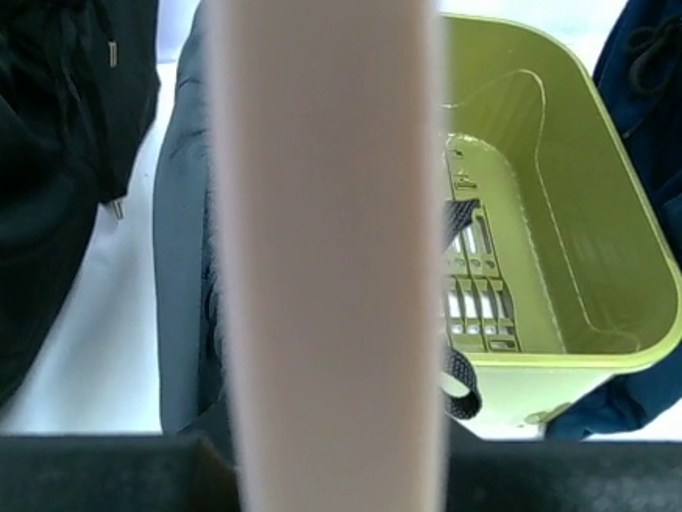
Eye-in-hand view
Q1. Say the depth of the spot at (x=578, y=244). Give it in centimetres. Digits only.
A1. 55.4

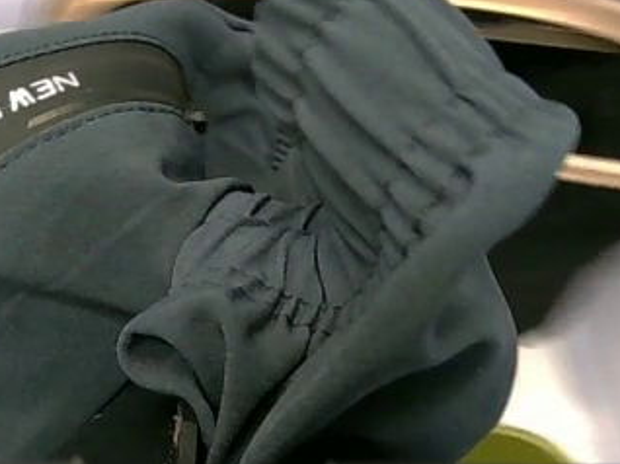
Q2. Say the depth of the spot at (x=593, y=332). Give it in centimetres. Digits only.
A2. 74.9

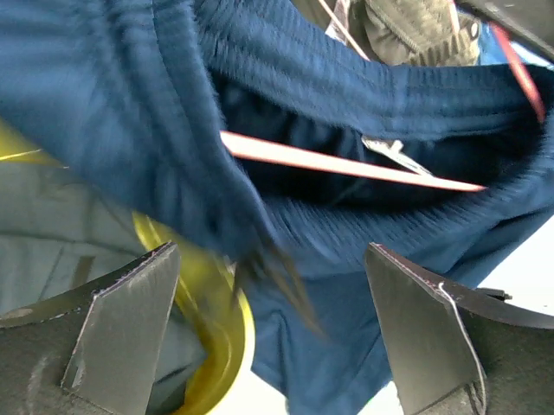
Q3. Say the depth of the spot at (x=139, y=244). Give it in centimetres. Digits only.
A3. 43.7

